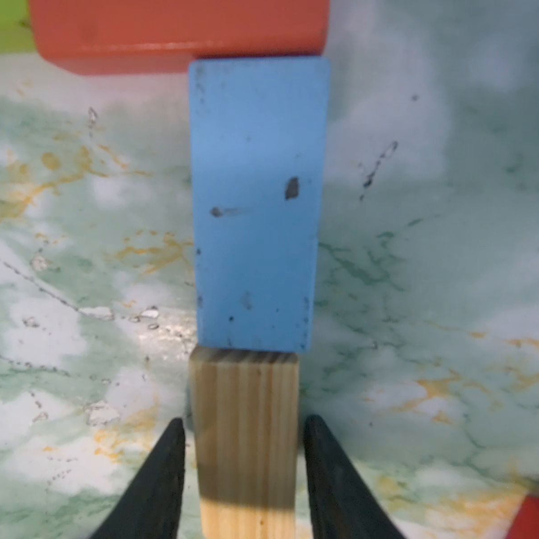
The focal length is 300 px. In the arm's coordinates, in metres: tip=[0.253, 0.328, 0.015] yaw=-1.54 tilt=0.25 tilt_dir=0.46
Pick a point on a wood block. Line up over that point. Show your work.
Wood block: at (242, 384)
Going straight down, the gripper lands at: (238, 435)
Offset right in the picture ≈ 0.002 m
Offset up in the picture ≈ 0.025 m
Picture right, in the arm's axes = (cos(yaw), sin(yaw)) = (cos(-1.54), sin(-1.54)) = (0.031, -1.000)
Picture up, in the arm's axes = (-sin(yaw), cos(yaw)) = (1.000, 0.031)
Move = offset right × picture right + offset up × picture up = 0.002 × (0.031, -1.000) + 0.025 × (1.000, 0.031) = (0.025, -0.001) m
New position = tip + move = (0.253, 0.328) + (0.025, -0.001) = (0.278, 0.327) m
Distance to move = √(0.025² + (-0.001)²) = 0.025 m
Lined up already (within 0.02 m)? 0.025 ≥ 0.02, so no
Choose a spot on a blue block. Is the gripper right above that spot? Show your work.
Blue block: at (258, 99)
Going straight down, the gripper lands at: (238, 435)
Offset right in the picture ≈ 0.004 m
Offset up in the picture ≈ 0.087 m
Picture right, in the arm's axes = (cos(yaw), sin(yaw)) = (cos(-1.54), sin(-1.54)) = (0.031, -1.000)
Picture up, in the arm's axes = (-sin(yaw), cos(yaw)) = (1.000, 0.031)
Move = offset right × picture right + offset up × picture up = 0.004 × (0.031, -1.000) + 0.087 × (1.000, 0.031) = (0.087, -0.001) m
New position = tip + move = (0.253, 0.328) + (0.087, -0.001) = (0.340, 0.327) m
Distance to move = √(0.087² + (-0.001)²) = 0.087 m
Lined up (within 0.02 m)? 0.087 ≥ 0.02, so no
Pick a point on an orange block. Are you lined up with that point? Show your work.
Orange block: at (93, 36)
Going straight down, the gripper lands at: (238, 435)
Offset right in the picture ≈ -0.030 m
Offset up in the picture ≈ 0.099 m
Picture right, in the arm's axes = (cos(yaw), sin(yaw)) = (cos(-1.54), sin(-1.54)) = (0.031, -1.000)
Picture up, in the arm's axes = (-sin(yaw), cos(yaw)) = (1.000, 0.031)
Move = offset right × picture right + offset up × picture up = -0.030 × (0.031, -1.000) + 0.099 × (1.000, 0.031) = (0.098, 0.033) m
New position = tip + move = (0.253, 0.328) + (0.098, 0.033) = (0.351, 0.361) m
Distance to move = √(0.098² + 0.033²) = 0.103 m
Lined up (within 0.02 m)? 0.103 ≥ 0.02, so no
